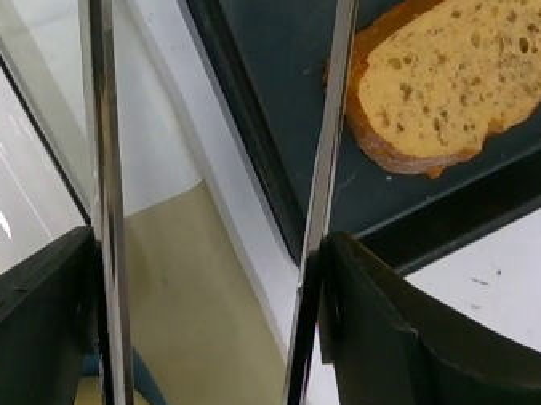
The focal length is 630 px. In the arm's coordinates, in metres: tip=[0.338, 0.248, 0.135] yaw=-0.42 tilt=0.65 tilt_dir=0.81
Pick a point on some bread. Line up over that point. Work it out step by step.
Bread: pixel (460, 63)
Spot straight below the gripper: (153, 140)
Offset right in the picture ≈ 0.126 m
Offset up in the picture ≈ 0.029 m
Picture right, in the arm's axes = (cos(yaw), sin(yaw)) = (cos(-0.42), sin(-0.42)) = (0.913, -0.408)
Picture up, in the arm's axes = (-sin(yaw), cos(yaw)) = (0.408, 0.913)
Move = offset right * picture right + offset up * picture up = 0.126 * (0.913, -0.408) + 0.029 * (0.408, 0.913) = (0.127, -0.025) m
Goal = tip + move = (0.338, 0.248) + (0.127, -0.025) = (0.465, 0.223) m
Length of the move = sqrt(0.127^2 + (-0.025)^2) = 0.129 m
Already lined up (within 0.02 m)? 0.129 >= 0.02, so no
